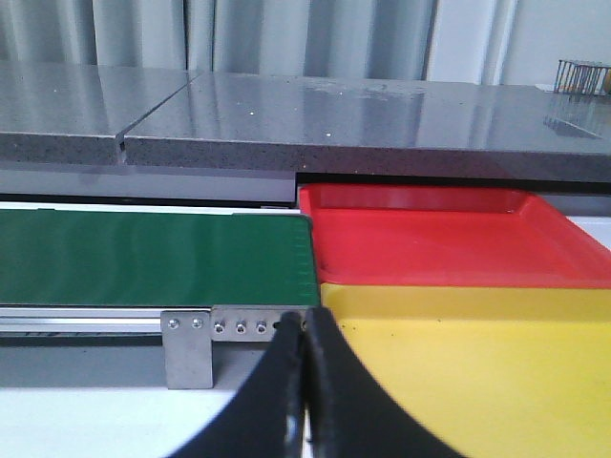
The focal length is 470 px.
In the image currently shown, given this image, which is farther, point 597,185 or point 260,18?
point 260,18

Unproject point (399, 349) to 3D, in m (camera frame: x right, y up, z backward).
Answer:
(0.080, -0.109, -0.390)

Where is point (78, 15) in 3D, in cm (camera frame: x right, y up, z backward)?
(-51.8, 46.8, -109.8)

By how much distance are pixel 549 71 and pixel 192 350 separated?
3.837 feet

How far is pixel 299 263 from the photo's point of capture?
38.0cm

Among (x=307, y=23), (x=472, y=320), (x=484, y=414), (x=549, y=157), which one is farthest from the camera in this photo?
(x=307, y=23)

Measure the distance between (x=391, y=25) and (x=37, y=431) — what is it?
3.666 feet

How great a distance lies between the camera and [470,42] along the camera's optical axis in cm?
114.0

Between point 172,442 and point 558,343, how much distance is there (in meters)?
0.320

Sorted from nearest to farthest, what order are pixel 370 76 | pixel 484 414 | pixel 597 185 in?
pixel 484 414
pixel 597 185
pixel 370 76

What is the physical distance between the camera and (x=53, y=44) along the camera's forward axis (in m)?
1.148

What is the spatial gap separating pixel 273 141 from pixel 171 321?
0.328 meters

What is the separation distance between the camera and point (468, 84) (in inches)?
44.51

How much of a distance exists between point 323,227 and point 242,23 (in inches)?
28.72

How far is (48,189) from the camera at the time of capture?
24.88 inches

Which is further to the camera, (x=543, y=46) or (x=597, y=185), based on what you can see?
(x=543, y=46)

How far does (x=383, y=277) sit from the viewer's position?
43.3 centimetres

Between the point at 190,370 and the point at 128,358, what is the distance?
67mm

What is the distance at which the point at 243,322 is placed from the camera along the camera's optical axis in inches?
12.74

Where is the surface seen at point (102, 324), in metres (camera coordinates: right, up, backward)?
(-0.136, -0.073, -0.323)

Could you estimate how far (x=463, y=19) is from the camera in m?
1.119

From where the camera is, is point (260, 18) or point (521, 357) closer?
point (521, 357)

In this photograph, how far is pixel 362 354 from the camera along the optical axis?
0.384 metres
